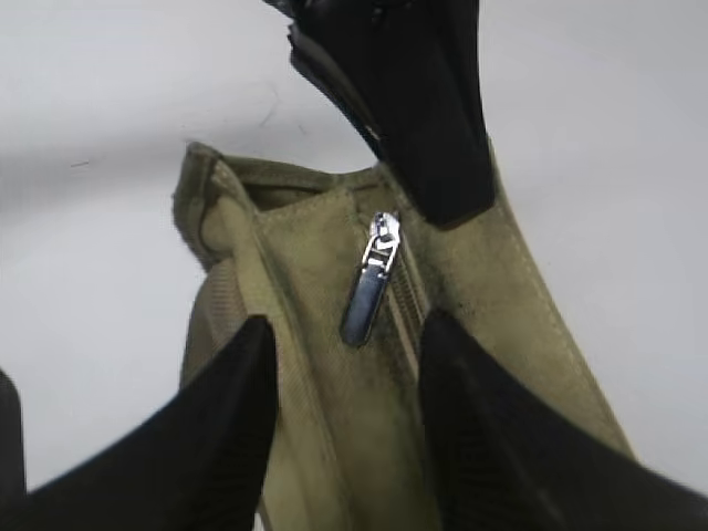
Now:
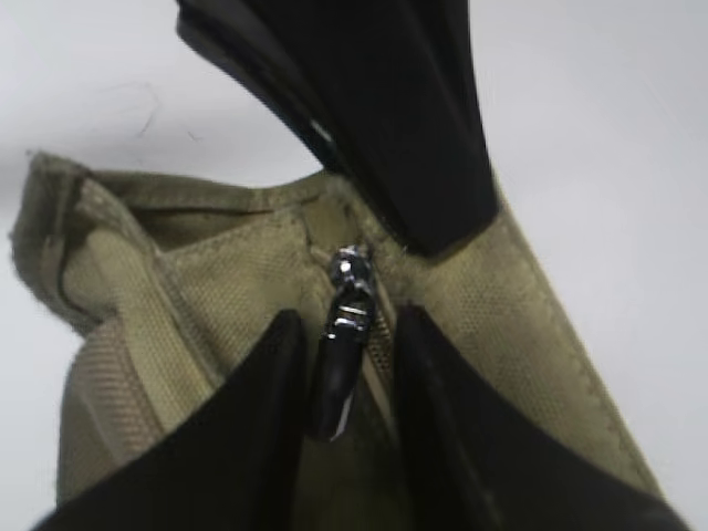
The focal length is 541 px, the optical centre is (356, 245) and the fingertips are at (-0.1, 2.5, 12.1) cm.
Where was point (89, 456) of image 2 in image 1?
[204, 352]
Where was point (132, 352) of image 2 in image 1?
[239, 279]
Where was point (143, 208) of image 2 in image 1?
[252, 183]
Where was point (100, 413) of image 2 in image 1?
[214, 318]
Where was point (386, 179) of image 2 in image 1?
[410, 168]
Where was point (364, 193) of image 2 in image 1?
[397, 176]
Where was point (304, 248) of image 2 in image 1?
[354, 213]
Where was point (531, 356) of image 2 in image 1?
[515, 300]
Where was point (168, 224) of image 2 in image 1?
[270, 196]
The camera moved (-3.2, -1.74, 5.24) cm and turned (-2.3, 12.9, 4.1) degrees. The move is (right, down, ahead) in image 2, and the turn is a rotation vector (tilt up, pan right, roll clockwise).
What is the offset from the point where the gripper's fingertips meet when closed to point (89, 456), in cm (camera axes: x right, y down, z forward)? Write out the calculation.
Match in image 1: (204, 352)
Lens distortion: small
Corrected for the turn = (204, 352) rotated by (2.3, -12.9, -4.1) degrees = (71, 355)
Parallax in y = 355 - 456 = -101 px
Pixels from centre = 355 - 245 = 110 px
Depth = (focal length × move down - pixels from centre × move ahead) / parallax = (541 × (-1.74) - 110 × 5.24) / (-101) = (-941.34 - 576.4) / (-101) = -1517.74 / (-101) = 15.0 cm
Right of the camera = (x - centre x) × depth / focal length = (89 - 356) × 15.0 / 541 = -7.4 cm
Down from the camera = (y - centre y) × depth / focal length = (456 - 245) × 15.0 / 541 = 5.9 cm
From the fingertips = (right, down, depth) - fingertips = (-7.4, 5.9, 15.0) - (-0.1, 2.5, 12.1) = (-7.3, 3.4, 2.9) cm
Between the fingers? no
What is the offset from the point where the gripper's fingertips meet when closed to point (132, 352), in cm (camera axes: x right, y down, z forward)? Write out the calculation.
Match in image 1: (239, 279)
Lens distortion: small
Corrected for the turn = (239, 279) rotated by (2.3, -12.9, -4.1) degrees = (105, 272)
Parallax in y = 272 - 352 = -80 px
Pixels from centre = 272 - 245 = 27 px
Depth = (focal length × move down - pixels from centre × move ahead) / parallax = (541 × (-1.74) - 27 × 5.24) / (-80) = (-941.34 - 141.48) / (-80) = -1082.82 / (-80) = 13.5 cm
Right of the camera = (x - centre x) × depth / focal length = (132 - 356) × 13.5 / 541 = -5.6 cm
Down from the camera = (y - centre y) × depth / focal length = (352 - 245) × 13.5 / 541 = 2.7 cm
From the fingertips = (right, down, depth) - fingertips = (-5.6, 2.7, 13.5) - (-0.1, 2.5, 12.1) = (-5.5, 0.2, 1.4) cm
Between the fingers? no
